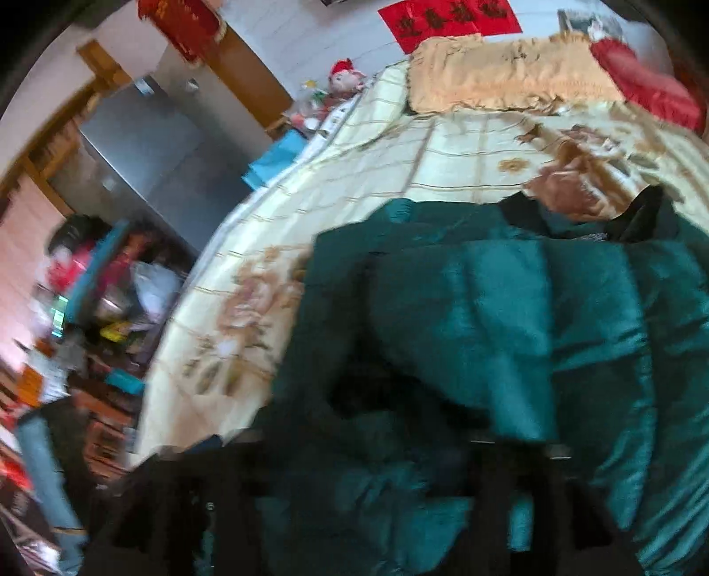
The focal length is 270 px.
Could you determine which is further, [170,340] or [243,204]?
[243,204]

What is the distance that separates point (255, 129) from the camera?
1.34 m

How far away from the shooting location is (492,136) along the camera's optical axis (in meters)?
0.33

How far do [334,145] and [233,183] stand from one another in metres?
1.14

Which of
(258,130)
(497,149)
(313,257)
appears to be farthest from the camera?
(258,130)

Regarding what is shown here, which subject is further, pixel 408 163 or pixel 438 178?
pixel 408 163

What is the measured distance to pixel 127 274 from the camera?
3.499 feet

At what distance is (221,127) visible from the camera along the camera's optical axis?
4.426ft

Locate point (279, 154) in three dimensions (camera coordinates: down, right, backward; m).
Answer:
(-0.577, -0.281, -0.837)

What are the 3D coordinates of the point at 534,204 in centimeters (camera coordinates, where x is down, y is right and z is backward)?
(-9.0, 14.4, -17.5)

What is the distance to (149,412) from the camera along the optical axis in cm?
39.8

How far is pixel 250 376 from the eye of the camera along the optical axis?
11.49 inches

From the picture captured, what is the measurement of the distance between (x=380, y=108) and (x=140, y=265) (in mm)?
1369

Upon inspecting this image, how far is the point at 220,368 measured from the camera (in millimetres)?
337

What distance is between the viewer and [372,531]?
11.4cm

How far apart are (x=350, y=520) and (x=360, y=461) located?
1.50 inches

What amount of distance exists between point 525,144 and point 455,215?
232 millimetres
